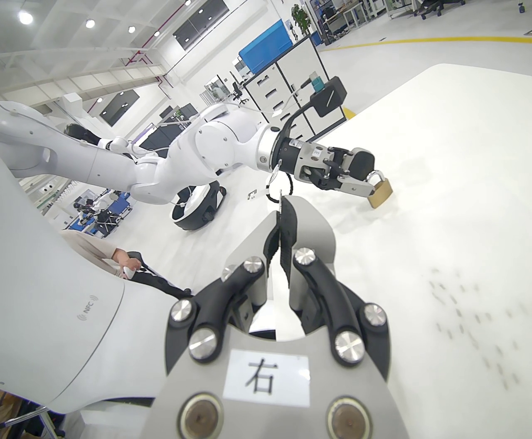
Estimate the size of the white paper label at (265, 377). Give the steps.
Real size ≈ 2.3 cm
Edges: (226, 374), (309, 382)
Size in the image = √((309 - 226)² + (382 - 374)²) = 83 px
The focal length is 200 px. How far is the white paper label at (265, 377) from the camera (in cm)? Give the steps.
Distance = focal length × real size / size in the image = 200 × 2.3 / 83 = 5.5 cm
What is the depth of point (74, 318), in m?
0.26
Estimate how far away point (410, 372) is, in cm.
17.7
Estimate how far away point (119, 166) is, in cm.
43.6
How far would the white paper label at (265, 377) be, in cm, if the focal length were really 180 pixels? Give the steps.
Distance = focal length × real size / size in the image = 180 × 2.3 / 83 = 5.0 cm
